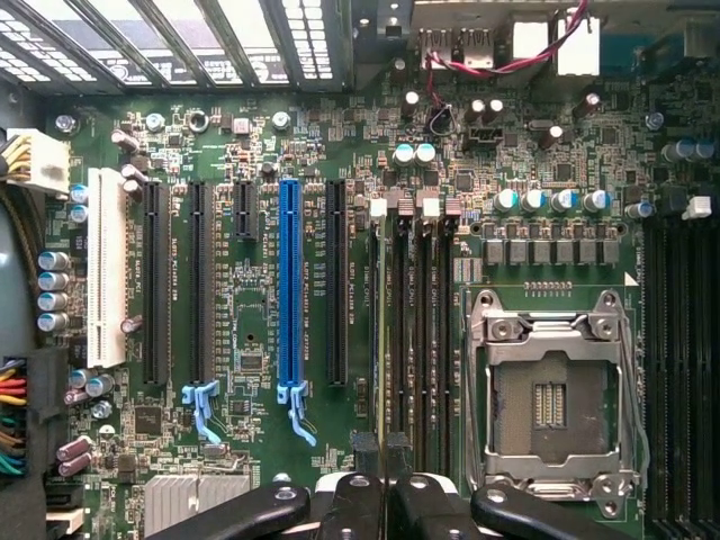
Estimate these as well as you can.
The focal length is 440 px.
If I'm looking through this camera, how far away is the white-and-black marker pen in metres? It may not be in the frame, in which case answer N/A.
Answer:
N/A
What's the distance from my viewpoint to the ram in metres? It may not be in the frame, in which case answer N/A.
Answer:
0.198
